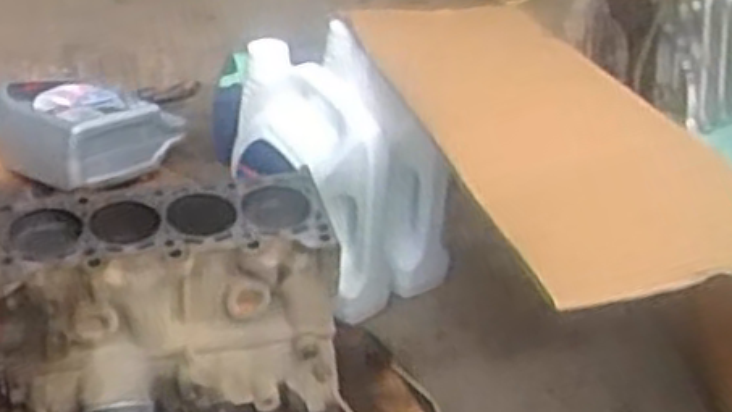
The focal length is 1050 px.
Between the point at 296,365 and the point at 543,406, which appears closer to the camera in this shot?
the point at 296,365

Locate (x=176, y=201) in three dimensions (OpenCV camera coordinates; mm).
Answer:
(-187, -5, 1023)

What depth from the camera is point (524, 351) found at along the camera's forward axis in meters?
1.259

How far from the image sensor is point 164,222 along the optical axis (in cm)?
100.9

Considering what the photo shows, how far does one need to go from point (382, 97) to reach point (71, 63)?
82.1cm

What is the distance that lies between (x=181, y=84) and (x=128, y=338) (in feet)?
2.730

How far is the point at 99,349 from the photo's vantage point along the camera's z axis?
3.257ft

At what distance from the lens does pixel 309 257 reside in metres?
1.014

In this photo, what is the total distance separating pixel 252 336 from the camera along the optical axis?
3.416ft

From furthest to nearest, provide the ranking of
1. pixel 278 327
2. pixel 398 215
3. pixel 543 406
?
pixel 398 215, pixel 543 406, pixel 278 327

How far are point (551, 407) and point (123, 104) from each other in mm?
774

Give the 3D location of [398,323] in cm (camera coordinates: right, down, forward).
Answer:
(3.8, 14.6, 129.3)

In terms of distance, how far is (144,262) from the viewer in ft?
3.179

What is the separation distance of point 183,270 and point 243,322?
0.087m

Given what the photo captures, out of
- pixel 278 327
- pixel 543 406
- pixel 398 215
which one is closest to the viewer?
pixel 278 327

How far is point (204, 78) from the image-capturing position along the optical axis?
1.792 metres

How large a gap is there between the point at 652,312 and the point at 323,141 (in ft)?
1.346

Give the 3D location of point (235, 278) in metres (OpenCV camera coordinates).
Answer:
(-0.128, 0.071, 1.013)

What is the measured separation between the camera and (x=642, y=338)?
1194 mm

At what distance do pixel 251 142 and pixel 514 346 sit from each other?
40.2cm

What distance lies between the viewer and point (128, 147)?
1.524 m
